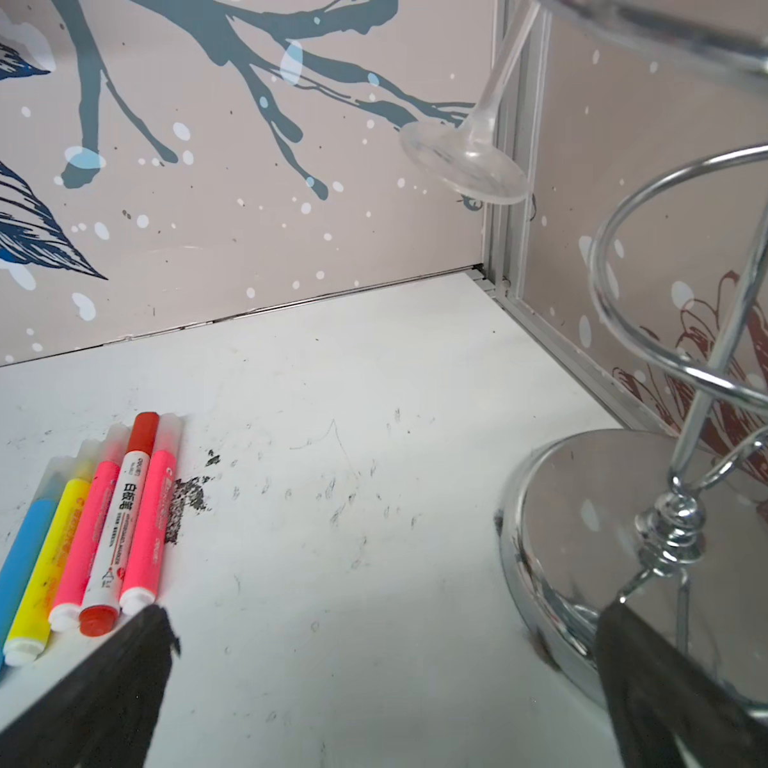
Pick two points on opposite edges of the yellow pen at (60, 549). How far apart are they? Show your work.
True size ~ 12.7 cm
Opposite edges: (17, 665), (100, 443)
Size in the image = sqrt((100 - 17)**2 + (665 - 443)**2) = 237 px
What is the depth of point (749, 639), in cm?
17.1
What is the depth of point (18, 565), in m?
0.225
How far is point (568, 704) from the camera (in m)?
0.173
